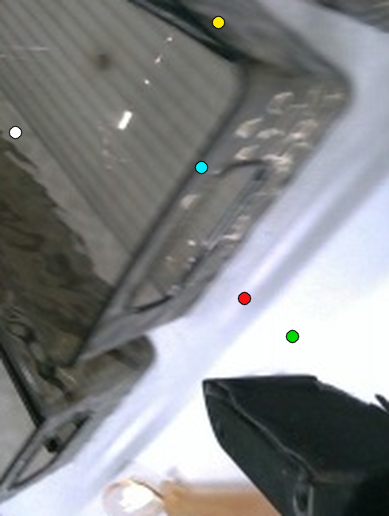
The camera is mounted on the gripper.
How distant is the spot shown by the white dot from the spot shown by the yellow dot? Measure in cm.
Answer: Around 20.8 centimetres.
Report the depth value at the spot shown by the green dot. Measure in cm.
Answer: Around 23.9 centimetres.
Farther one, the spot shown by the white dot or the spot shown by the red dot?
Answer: The spot shown by the white dot.
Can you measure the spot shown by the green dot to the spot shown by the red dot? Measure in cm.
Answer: Around 2.9 centimetres.
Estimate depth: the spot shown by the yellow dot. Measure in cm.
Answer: Around 15.7 centimetres.
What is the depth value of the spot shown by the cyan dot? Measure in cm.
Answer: Around 15.9 centimetres.
